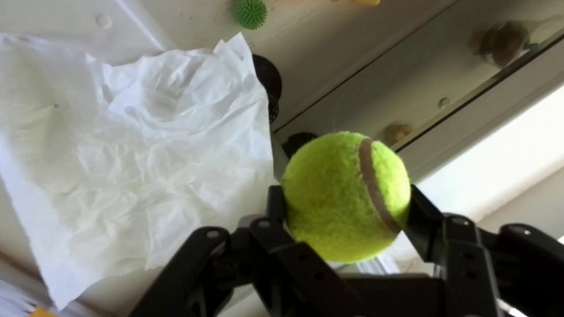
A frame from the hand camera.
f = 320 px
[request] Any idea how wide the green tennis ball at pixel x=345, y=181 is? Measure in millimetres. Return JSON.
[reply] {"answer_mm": 55}
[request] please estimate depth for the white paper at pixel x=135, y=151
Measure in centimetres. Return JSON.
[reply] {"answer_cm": 23.3}
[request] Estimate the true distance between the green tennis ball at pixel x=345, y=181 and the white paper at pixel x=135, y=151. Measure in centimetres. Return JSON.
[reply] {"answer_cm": 16.5}
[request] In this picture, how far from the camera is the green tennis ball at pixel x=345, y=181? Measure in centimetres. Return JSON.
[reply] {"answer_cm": 13.5}
